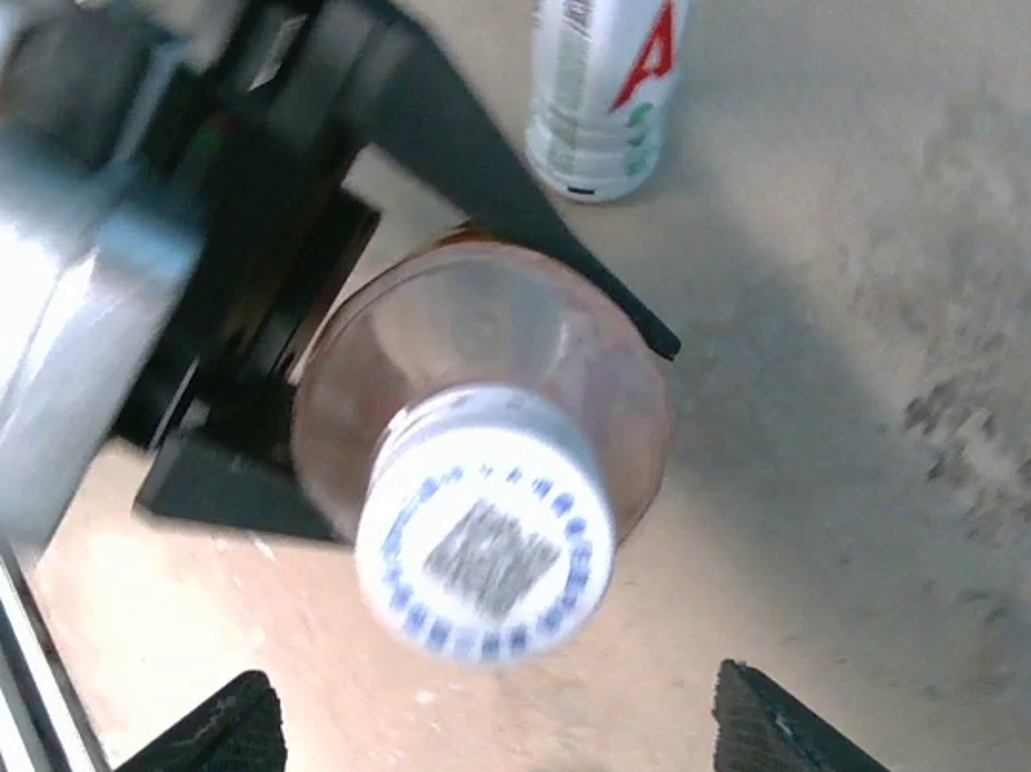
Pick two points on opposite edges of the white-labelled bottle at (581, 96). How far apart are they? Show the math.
Physical size: about 5.9 cm
Edge pixels: (530, 93), (669, 103)
Size in pixels = sqrt((669 - 530)^2 + (103 - 93)^2) = 139 px
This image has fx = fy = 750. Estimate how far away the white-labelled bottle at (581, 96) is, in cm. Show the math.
Depth = focal length * physical size / size in pixels = 750 * 5.9 / 139 = 31.8 cm
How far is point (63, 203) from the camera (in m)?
0.071
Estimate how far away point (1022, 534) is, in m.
0.324
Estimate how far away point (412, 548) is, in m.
0.084
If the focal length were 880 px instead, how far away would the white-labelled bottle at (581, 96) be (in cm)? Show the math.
Depth = focal length * physical size / size in pixels = 880 * 5.9 / 139 = 37.4 cm
